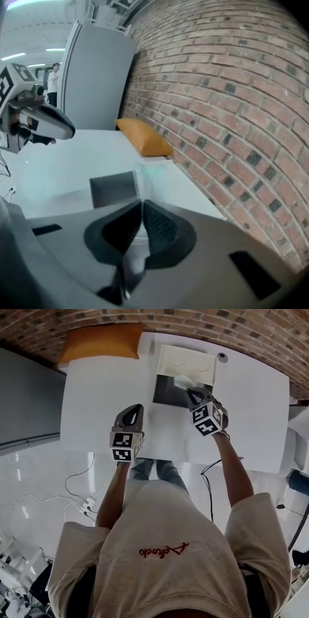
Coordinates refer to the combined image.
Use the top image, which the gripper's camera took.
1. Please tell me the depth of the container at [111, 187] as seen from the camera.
22.5 cm.
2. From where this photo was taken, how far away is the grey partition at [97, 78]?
50.4 cm.
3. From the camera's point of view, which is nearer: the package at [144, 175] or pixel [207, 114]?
The package at [144, 175].
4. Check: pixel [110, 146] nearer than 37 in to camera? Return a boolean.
True
